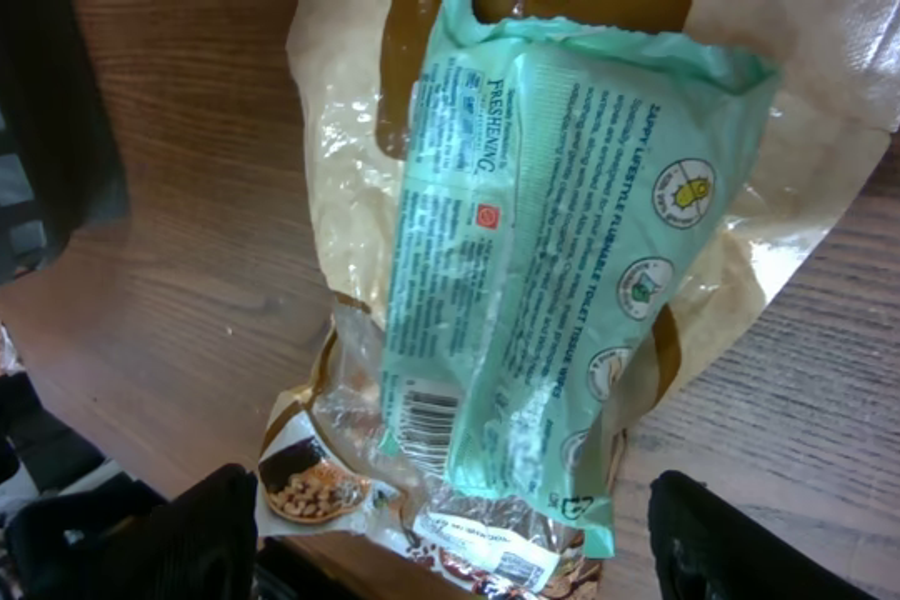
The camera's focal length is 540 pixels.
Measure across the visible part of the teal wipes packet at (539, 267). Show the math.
Physical size ≈ 6.3 cm
Endpoints: (397, 226), (665, 304)
Size in the image = √((665 − 397)² + (304 − 226)²) = 279 px
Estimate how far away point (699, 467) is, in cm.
16.1
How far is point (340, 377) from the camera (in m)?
0.19
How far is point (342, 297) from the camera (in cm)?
16.8
